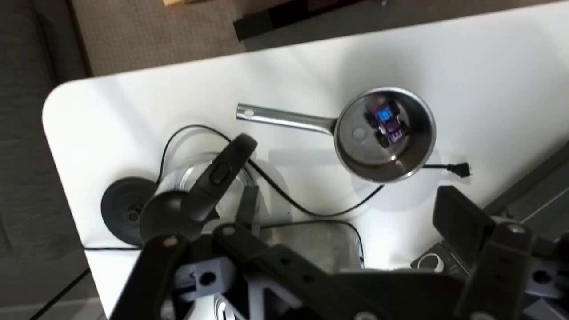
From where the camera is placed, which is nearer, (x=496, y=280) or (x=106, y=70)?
(x=496, y=280)

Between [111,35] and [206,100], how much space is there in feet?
3.373

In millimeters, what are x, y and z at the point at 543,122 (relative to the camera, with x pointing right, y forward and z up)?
(433, 550, 67)

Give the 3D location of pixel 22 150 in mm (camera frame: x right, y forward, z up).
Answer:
(-781, 969, 34)

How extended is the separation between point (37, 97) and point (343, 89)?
0.962 metres

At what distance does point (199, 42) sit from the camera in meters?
1.314

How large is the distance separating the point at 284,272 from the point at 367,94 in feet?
1.424

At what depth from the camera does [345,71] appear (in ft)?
1.817

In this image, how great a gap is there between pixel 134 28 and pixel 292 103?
1068 mm

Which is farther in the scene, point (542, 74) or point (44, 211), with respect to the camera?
point (44, 211)

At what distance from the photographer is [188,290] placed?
0.113 metres

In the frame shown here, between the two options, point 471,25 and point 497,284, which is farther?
point 471,25

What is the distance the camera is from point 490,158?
0.573 meters

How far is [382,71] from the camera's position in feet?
1.803

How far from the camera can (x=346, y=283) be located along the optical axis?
0.087 m

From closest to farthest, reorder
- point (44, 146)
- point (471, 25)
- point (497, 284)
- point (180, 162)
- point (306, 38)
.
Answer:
point (497, 284) < point (471, 25) < point (180, 162) < point (44, 146) < point (306, 38)

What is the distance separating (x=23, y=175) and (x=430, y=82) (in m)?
1.136

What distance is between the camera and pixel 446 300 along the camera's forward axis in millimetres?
85

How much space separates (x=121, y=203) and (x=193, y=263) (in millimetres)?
581

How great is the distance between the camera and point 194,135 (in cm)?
59.6

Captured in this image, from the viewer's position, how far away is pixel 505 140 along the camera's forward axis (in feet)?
1.846

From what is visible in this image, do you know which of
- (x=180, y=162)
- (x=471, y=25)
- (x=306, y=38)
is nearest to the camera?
(x=471, y=25)

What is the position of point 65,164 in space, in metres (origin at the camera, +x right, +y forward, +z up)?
(-0.425, 0.629, -0.005)
